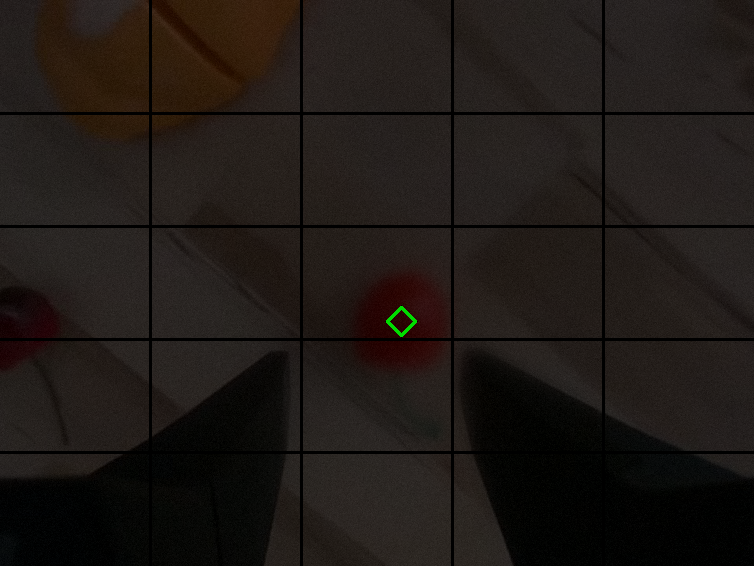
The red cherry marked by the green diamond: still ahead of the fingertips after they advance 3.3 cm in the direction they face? no
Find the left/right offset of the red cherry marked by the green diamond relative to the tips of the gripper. right by 0.5 cm
